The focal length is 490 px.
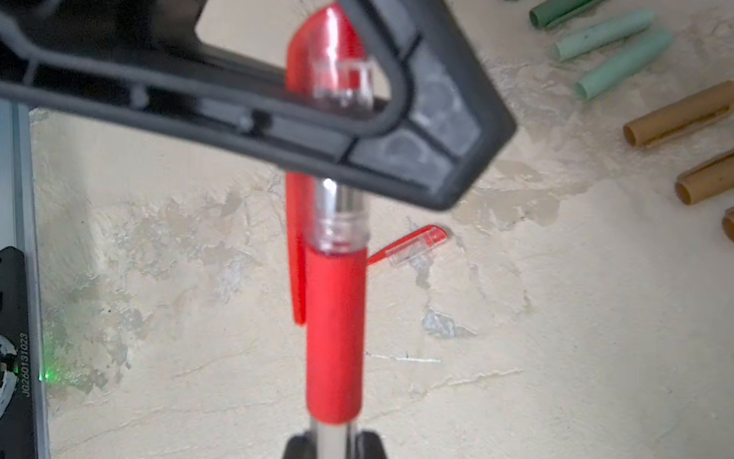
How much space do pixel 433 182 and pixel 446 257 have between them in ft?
0.74

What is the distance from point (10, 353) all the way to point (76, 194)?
0.404 feet

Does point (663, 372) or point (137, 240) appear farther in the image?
point (137, 240)

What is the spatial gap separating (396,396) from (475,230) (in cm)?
9.6

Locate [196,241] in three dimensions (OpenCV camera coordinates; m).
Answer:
(-0.120, 0.007, 0.337)

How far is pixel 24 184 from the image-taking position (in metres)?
0.41

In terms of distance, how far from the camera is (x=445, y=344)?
0.881ft

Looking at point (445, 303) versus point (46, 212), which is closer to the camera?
point (445, 303)

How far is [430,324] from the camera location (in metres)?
0.28

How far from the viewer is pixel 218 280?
320mm

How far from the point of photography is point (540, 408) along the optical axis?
9.70 inches

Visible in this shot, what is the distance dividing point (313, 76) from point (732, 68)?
312 millimetres

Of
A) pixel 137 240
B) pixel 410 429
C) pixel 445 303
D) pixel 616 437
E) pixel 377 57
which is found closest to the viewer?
pixel 377 57

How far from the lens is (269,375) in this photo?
286 mm

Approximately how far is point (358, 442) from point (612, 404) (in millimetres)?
190

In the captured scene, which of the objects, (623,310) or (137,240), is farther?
(137,240)

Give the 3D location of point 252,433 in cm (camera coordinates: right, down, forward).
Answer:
(-6.4, 10.4, 27.7)

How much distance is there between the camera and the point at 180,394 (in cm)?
29.6

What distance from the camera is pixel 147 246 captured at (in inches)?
13.66

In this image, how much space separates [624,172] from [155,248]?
303mm

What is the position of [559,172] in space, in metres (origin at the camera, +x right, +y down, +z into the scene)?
(0.109, -0.032, 0.289)

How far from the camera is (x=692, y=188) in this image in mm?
258

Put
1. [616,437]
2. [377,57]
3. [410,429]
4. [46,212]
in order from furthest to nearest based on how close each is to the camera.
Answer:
[46,212], [410,429], [616,437], [377,57]
